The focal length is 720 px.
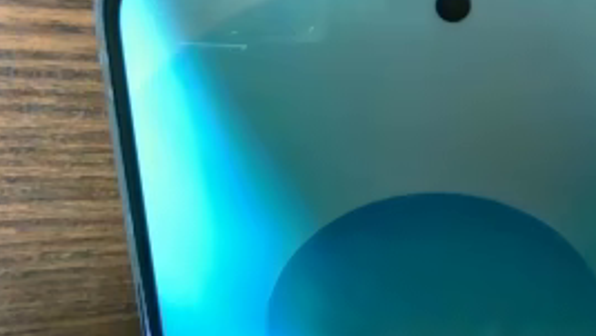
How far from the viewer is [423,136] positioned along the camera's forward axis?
6.7cm

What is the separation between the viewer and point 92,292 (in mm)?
98

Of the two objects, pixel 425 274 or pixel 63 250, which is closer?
pixel 425 274

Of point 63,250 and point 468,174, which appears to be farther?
point 63,250

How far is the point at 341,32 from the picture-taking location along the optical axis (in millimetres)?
64

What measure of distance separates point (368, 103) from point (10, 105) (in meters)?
0.041

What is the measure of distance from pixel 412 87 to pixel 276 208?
0.018 m

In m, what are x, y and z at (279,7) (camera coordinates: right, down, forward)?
(-0.001, -0.014, 0.064)

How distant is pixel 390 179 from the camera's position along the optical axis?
0.229 feet

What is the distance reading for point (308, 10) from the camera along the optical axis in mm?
64

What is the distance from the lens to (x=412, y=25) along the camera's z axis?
6.3 centimetres

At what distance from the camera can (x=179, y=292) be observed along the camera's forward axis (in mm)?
78

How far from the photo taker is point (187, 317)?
0.079 meters

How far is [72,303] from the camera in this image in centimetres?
9.8

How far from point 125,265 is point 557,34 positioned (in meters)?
0.062

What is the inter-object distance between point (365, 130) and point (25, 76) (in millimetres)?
39

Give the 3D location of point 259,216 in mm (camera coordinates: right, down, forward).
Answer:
(-3, 5, 73)

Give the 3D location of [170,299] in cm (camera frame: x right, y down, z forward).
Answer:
(-1.3, 1.3, 7.9)

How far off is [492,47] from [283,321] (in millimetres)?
36

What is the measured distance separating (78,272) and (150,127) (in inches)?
1.29
